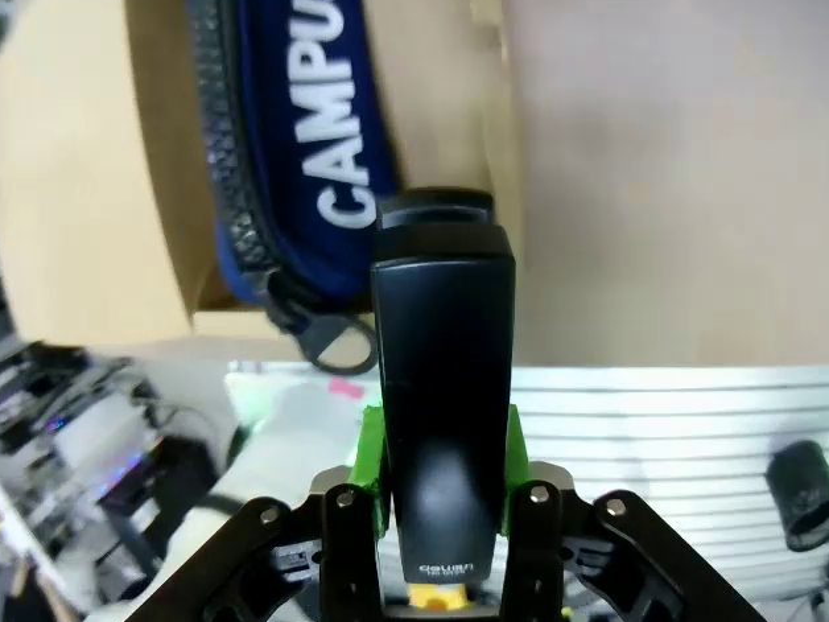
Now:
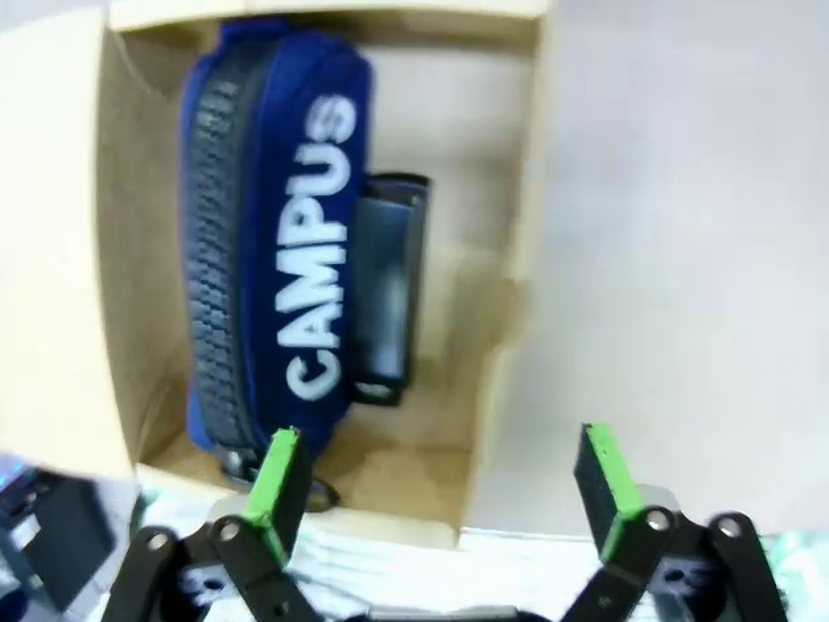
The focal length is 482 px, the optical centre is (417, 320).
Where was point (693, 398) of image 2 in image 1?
[745, 184]
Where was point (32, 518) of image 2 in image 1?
[150, 501]
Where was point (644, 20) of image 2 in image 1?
out of view
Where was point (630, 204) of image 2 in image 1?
out of view
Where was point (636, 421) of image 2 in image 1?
[690, 215]
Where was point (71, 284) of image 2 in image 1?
[123, 154]
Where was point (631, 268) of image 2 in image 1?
[638, 51]
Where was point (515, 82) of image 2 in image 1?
out of view
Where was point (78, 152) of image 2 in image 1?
[118, 45]
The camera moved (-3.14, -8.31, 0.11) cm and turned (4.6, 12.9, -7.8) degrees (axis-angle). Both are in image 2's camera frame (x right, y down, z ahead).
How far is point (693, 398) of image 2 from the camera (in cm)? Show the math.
Match in image 1: (745, 184)
Lens distortion: too large to triangulate
Depth by eye ≈ 26.0 cm
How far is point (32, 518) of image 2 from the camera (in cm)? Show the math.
Match in image 1: (150, 501)
Lens distortion: too large to triangulate
Depth by eye ≈ 125.1 cm
